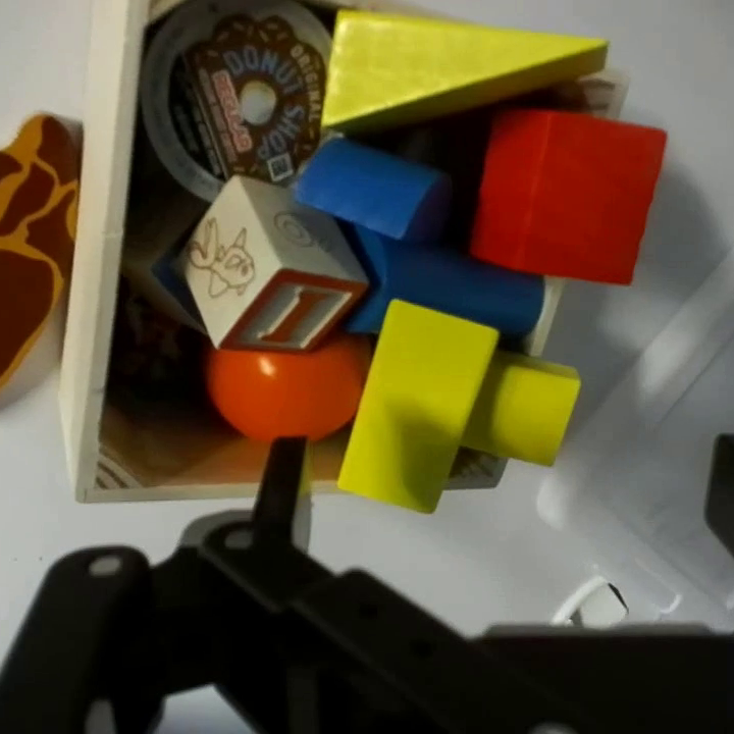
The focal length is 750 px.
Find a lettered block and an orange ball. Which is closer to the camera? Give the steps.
Lettered block: at (276, 267), depth: about 16.3 cm
Orange ball: at (286, 391), depth: about 20.3 cm
Compare the depths: 16.3 < 20.3
Closer: lettered block
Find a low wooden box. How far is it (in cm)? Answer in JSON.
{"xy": [102, 256], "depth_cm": 16.3}
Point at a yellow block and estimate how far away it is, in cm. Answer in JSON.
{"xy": [419, 408], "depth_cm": 19.8}
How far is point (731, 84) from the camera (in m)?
0.292
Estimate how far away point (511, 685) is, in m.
0.076
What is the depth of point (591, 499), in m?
0.348
